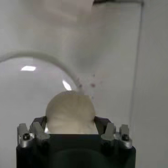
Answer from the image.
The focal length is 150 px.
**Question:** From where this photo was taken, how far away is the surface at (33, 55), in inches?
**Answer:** 16.3 in.

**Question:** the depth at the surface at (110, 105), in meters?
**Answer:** 0.507 m.

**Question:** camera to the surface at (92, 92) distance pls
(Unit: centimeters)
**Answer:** 48.2 cm.

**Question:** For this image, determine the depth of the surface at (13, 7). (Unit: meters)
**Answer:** 0.400 m.

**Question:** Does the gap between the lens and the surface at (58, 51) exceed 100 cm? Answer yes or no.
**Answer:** No.

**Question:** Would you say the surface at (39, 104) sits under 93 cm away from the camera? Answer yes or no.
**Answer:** Yes.

